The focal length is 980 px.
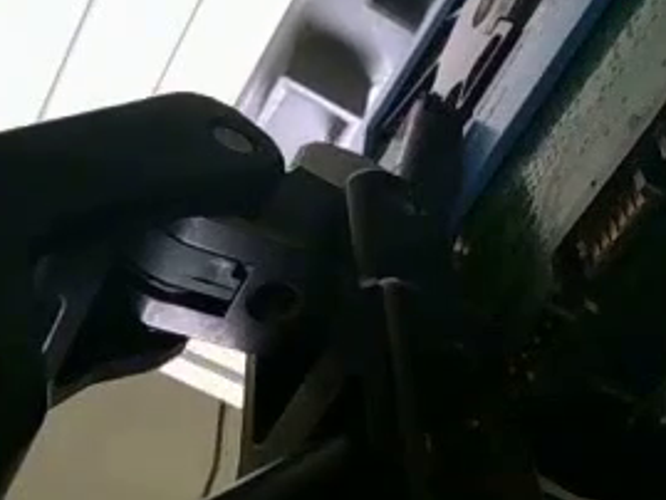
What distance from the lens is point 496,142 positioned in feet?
0.398

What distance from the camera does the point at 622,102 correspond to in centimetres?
10.0

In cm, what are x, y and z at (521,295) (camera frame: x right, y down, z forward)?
(2.1, 0.5, 10.6)

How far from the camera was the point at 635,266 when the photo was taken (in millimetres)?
95

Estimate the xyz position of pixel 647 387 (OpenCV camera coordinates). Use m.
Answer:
(0.034, 0.015, 0.101)

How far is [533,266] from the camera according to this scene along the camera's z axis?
105 millimetres

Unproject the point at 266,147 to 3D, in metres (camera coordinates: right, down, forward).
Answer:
(-0.007, -0.011, 0.109)

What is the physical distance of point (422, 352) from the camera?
8.8 cm

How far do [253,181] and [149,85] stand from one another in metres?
0.362

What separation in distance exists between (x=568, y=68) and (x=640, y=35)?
0.045ft

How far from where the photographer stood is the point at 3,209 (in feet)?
0.279

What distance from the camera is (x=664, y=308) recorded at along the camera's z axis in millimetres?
97

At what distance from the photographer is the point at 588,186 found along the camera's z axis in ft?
0.329

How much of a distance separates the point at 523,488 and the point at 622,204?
3.3 cm

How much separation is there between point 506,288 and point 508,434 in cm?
2.9

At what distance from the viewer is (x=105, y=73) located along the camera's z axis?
1.481ft
